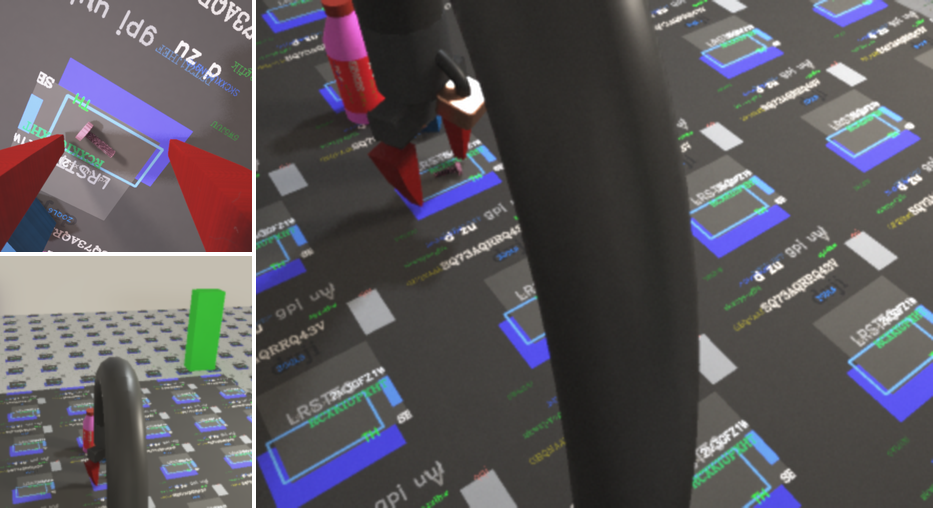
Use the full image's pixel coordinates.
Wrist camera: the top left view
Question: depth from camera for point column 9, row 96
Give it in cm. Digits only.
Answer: 11.3

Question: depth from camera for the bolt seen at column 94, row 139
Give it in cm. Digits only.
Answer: 11.3

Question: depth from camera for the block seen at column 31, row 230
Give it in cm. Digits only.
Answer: 12.3

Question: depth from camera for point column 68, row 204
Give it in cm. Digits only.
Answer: 14.1

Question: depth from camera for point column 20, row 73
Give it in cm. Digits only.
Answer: 10.9

